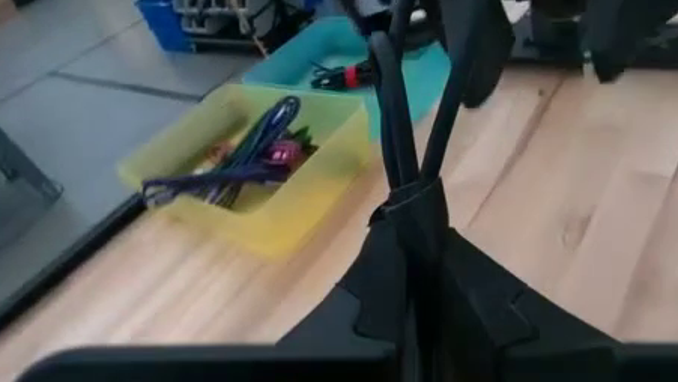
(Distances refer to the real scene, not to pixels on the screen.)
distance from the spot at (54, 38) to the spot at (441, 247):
20.2ft.
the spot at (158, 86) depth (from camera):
11.6ft.
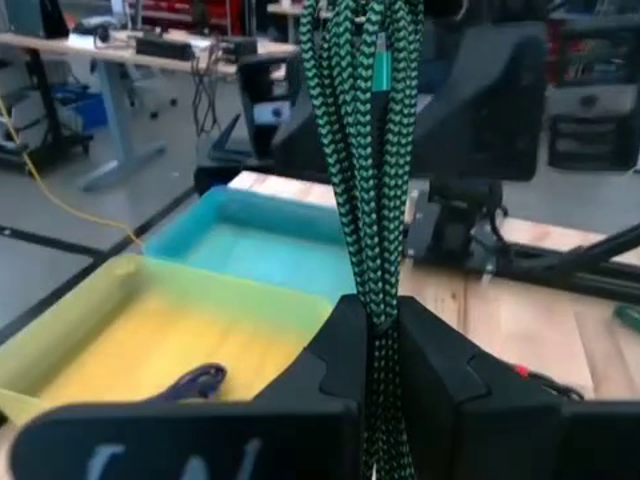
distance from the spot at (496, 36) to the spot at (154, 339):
1.4ft.
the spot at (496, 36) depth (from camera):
0.5ft.
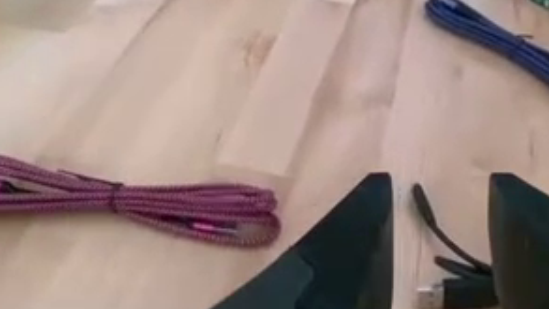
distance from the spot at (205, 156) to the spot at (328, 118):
0.3ft.
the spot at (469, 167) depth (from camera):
1.2ft.
